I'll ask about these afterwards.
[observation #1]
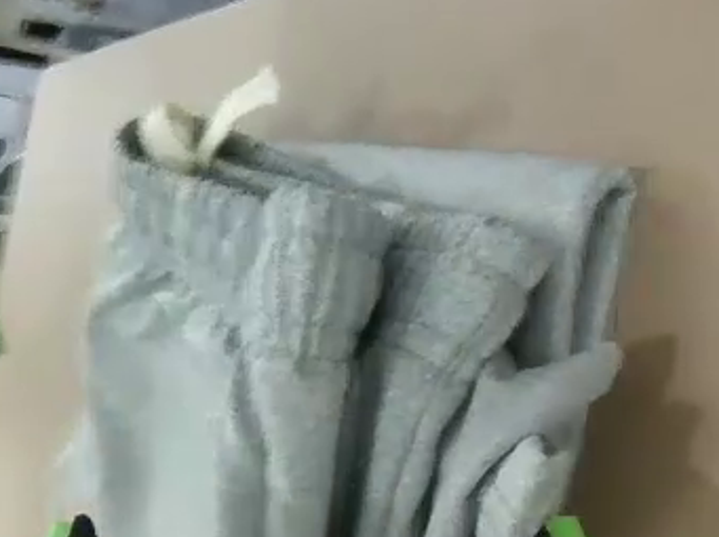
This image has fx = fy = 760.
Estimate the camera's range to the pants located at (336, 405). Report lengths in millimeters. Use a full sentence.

The pants located at (336, 405) have a depth from the camera of 182 millimetres.

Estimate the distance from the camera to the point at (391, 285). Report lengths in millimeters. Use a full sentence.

The distance from the camera to the point at (391, 285) is 190 millimetres.

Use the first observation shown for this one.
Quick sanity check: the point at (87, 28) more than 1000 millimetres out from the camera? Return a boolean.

True

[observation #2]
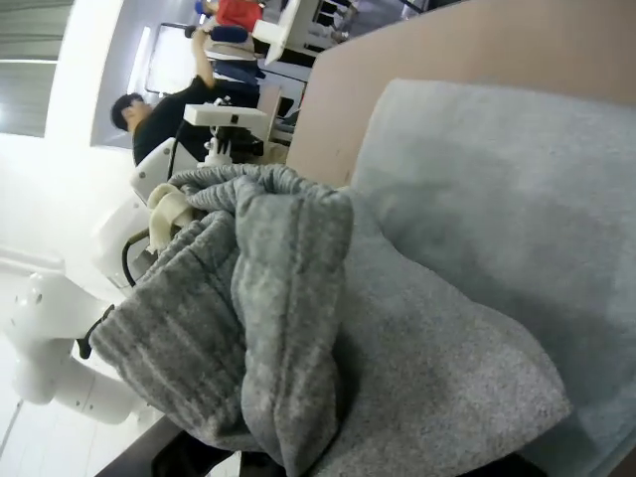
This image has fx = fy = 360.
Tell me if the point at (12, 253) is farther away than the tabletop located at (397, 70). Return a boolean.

True

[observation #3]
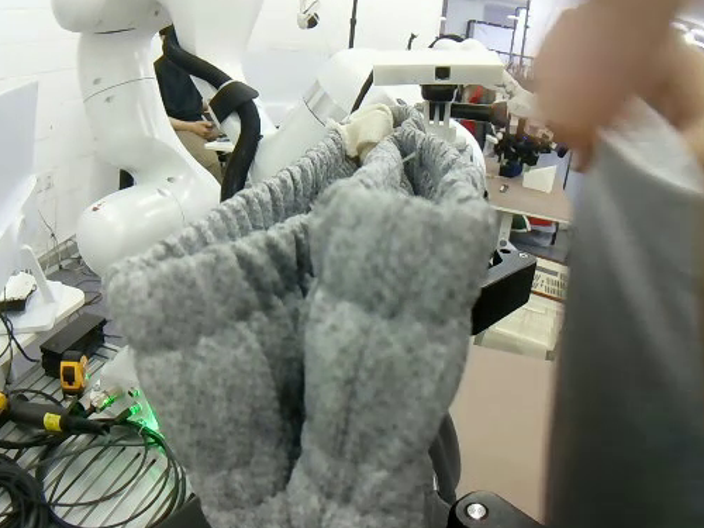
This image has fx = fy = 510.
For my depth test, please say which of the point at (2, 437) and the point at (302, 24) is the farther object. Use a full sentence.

Looking at the point at (2, 437) and the point at (302, 24), the one further back is the point at (302, 24).

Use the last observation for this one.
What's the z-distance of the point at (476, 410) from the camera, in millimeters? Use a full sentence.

The point at (476, 410) lies at roughly 680 millimetres from the camera.

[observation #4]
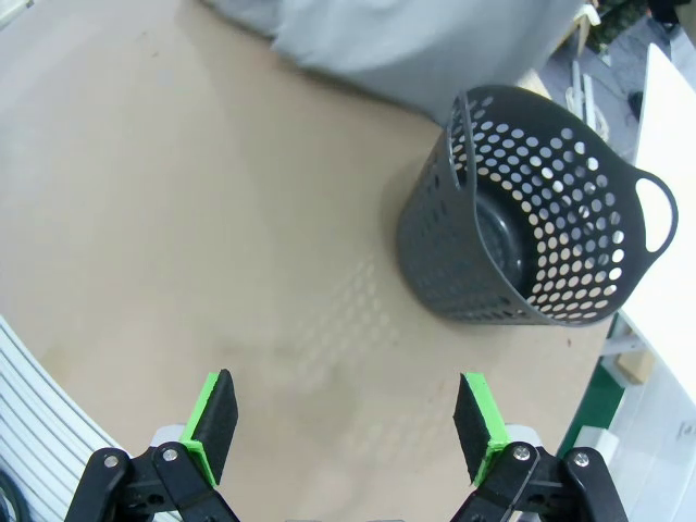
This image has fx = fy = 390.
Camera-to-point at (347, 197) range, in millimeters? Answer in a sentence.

The distance between the camera and the point at (347, 197) comes out to 488 millimetres.

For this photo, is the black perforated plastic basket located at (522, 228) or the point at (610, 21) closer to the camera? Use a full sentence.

Measured from the camera, the closer of the black perforated plastic basket located at (522, 228) and the point at (610, 21) is the black perforated plastic basket located at (522, 228).

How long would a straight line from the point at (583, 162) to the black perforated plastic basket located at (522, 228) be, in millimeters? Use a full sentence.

The distance from the point at (583, 162) to the black perforated plastic basket located at (522, 228) is 146 millimetres.

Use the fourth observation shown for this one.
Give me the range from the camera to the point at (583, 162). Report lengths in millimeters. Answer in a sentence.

The distance between the camera and the point at (583, 162) comes out to 382 millimetres.

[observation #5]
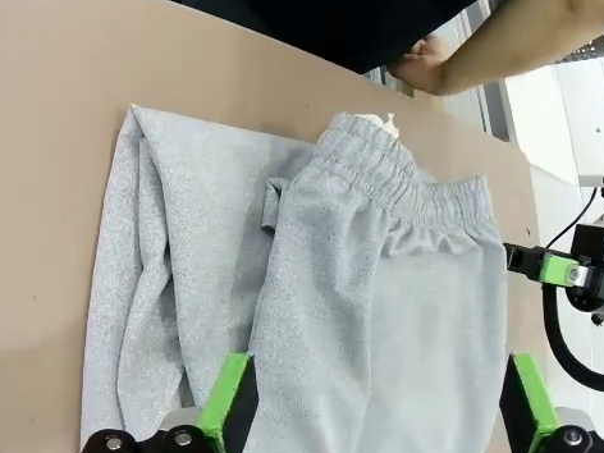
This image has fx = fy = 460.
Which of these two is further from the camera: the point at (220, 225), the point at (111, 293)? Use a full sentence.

Comparing how far the point at (220, 225) and the point at (111, 293) are from the camera, the farther is the point at (220, 225).

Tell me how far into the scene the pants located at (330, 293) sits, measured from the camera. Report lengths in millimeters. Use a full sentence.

The pants located at (330, 293) are at a depth of 251 millimetres.

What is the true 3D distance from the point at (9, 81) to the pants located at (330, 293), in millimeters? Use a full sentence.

distance from the point at (9, 81) to the pants located at (330, 293) is roughly 198 millimetres

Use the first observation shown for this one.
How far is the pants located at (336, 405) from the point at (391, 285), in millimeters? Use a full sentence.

The segment joining the pants located at (336, 405) and the point at (391, 285) has a length of 33 millimetres.

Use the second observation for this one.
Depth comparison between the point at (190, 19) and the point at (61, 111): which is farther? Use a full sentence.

Of the point at (190, 19) and the point at (61, 111), the one farther from the camera is the point at (190, 19).

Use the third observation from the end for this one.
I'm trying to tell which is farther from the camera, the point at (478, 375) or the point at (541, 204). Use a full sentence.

Between the point at (541, 204) and the point at (478, 375), the one that lies farther from the camera is the point at (541, 204).

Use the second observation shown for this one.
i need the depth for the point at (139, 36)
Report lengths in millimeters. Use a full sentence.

The range from the camera to the point at (139, 36) is 3724 millimetres.

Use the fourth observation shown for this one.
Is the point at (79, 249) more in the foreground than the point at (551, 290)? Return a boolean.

True

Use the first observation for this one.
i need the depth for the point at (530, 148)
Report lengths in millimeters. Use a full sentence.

Looking through the camera, the point at (530, 148) is about 218 millimetres away.

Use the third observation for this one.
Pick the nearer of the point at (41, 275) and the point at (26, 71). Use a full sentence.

Of the point at (41, 275) and the point at (26, 71), the one in front from the camera's view is the point at (41, 275).

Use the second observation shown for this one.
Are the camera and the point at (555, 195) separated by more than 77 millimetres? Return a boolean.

True

